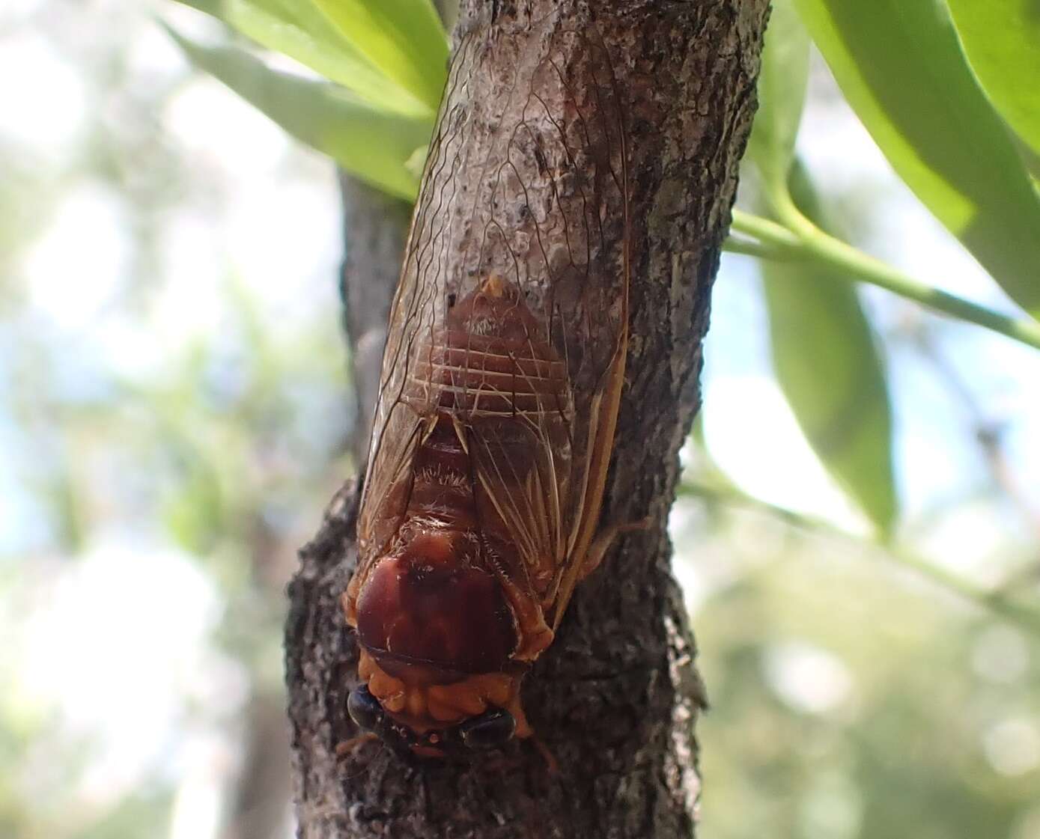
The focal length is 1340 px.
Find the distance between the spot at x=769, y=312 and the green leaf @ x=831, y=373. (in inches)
0.3 in
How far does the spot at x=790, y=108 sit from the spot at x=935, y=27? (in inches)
0.5 in
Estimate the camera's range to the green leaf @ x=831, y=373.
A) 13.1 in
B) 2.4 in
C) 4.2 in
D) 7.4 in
C
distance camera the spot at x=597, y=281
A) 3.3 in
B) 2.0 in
A
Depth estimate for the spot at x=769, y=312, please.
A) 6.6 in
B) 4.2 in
B
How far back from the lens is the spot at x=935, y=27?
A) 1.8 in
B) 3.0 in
B
